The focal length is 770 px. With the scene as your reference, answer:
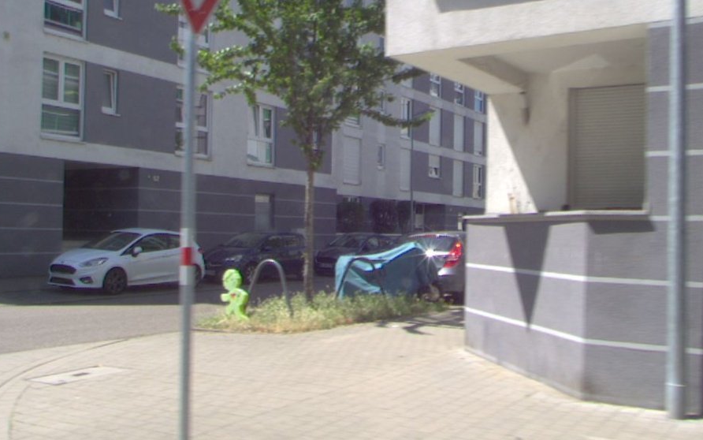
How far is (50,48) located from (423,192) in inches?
1061

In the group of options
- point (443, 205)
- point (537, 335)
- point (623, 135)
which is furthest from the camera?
point (443, 205)

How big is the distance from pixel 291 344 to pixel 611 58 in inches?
197

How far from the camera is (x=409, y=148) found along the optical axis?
1724 inches

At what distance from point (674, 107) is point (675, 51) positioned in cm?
43

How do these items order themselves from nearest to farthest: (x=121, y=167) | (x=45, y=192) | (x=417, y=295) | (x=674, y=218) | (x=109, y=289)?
1. (x=674, y=218)
2. (x=417, y=295)
3. (x=109, y=289)
4. (x=45, y=192)
5. (x=121, y=167)

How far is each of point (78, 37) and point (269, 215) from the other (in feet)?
32.6

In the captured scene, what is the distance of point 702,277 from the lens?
596 cm

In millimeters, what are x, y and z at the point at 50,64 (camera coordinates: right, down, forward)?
(-8396, -4200, 22019)

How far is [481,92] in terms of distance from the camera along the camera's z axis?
30.4 ft

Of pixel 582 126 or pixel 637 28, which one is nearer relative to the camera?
pixel 637 28

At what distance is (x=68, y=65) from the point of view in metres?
22.2

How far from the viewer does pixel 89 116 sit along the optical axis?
2274cm

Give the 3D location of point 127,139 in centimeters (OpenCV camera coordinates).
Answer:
(-680, -238, 2385)

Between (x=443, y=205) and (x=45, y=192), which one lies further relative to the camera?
(x=443, y=205)

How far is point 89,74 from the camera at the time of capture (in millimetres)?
22735

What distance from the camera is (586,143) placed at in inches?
360

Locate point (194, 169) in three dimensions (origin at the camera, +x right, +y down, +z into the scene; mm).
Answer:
(-5257, -1657, 26272)

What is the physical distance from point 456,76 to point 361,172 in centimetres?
3122

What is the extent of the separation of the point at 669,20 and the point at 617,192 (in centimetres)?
314

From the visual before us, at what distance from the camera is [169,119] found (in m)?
25.3

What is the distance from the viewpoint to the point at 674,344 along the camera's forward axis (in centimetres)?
592

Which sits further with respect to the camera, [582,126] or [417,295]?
[417,295]
